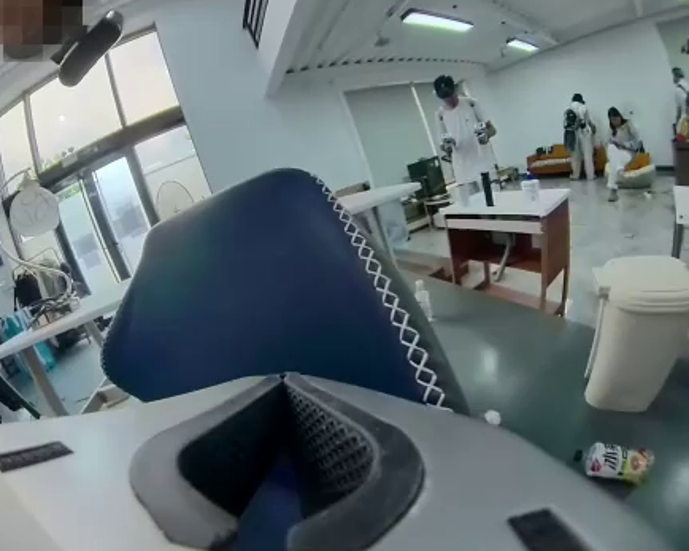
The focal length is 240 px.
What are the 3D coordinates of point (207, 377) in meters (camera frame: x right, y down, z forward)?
(-0.132, 0.106, 0.207)

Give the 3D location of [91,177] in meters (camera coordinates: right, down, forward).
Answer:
(-3.525, -1.406, 2.074)

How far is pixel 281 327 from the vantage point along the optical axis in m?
0.18

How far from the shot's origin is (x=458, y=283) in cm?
154.7

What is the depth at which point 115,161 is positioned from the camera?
2204 millimetres

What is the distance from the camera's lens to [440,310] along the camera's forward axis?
131.5 cm

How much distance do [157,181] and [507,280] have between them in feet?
13.38

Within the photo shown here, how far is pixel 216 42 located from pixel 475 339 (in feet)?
14.58

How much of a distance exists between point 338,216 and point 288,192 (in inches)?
2.13

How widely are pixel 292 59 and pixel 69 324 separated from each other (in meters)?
3.63

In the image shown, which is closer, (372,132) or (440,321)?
(440,321)

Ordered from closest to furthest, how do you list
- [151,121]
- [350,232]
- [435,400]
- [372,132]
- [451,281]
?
[435,400]
[350,232]
[451,281]
[151,121]
[372,132]

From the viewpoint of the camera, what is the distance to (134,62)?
75.32 inches

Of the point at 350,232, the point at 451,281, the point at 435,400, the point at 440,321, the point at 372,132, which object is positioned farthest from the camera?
the point at 372,132

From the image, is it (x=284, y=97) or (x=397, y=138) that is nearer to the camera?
(x=284, y=97)

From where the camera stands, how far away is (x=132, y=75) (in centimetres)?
196.7

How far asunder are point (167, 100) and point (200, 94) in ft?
1.84

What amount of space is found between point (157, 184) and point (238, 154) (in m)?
1.27

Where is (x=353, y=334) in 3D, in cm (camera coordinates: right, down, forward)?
(0.6, 3.7, 15.3)

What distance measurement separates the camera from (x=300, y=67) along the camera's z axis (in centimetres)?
271.3

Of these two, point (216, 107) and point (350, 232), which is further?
point (216, 107)

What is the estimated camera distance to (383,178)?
12.422ft

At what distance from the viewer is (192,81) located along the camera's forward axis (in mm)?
2286
